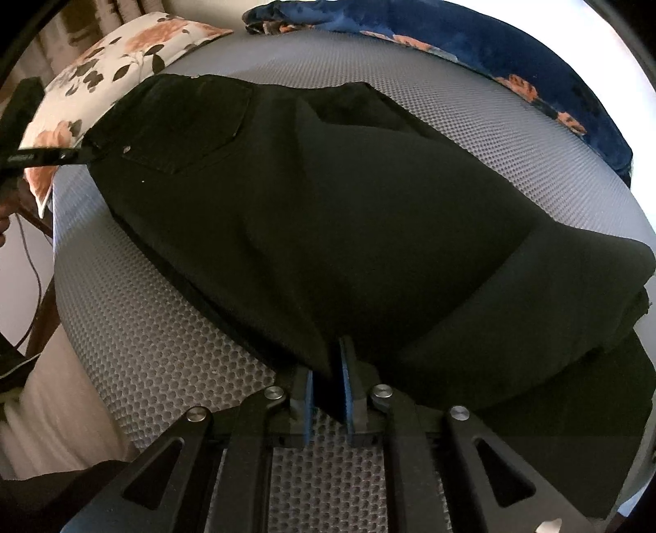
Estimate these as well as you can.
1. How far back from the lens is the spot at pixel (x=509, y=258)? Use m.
0.120
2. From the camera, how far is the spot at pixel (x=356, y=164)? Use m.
0.151
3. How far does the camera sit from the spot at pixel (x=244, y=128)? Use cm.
17.1
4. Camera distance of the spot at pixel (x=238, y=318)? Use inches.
4.7
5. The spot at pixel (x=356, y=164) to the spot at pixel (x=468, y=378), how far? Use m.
0.141
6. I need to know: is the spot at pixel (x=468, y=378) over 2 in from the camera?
Yep.
